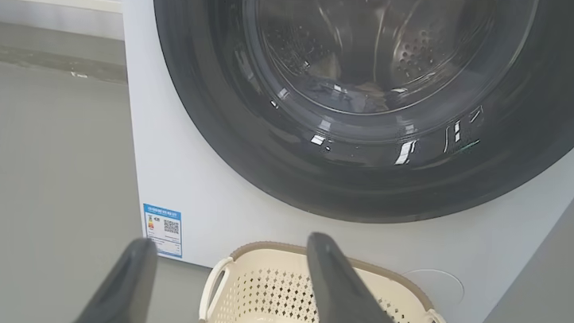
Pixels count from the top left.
Query: Distance from the clothes located at (x=357, y=94) to the spot at pixel (x=316, y=149)?
A. 4.6 centimeters
B. 16.8 centimeters
C. 32.1 centimeters
D. 8.8 centimeters
Result: D. 8.8 centimeters
Query: Where along the depth axis is the clothes located at (x=357, y=94), counting from the camera?
A. 92.1 centimeters
B. 52.4 centimeters
Result: B. 52.4 centimeters
Query: Camera-to-spot at pixel (x=376, y=45) range?
A. 90.5 centimeters
B. 27.2 centimeters
C. 49.6 centimeters
D. 14.9 centimeters
Result: C. 49.6 centimeters
Query: Would the spot at pixel (x=371, y=34) be more than 100 centimeters from the camera in this shot?
A. Yes
B. No
Result: B. No
Query: Give me the depth of the spot at pixel (x=316, y=149).
A. 22.8 centimeters
B. 51.2 centimeters
C. 76.7 centimeters
D. 34.2 centimeters
Result: B. 51.2 centimeters
Query: What's the distance from my viewpoint to the spot at pixel (x=416, y=29)?
A. 66.8 centimeters
B. 47.6 centimeters
C. 34.0 centimeters
Result: B. 47.6 centimeters
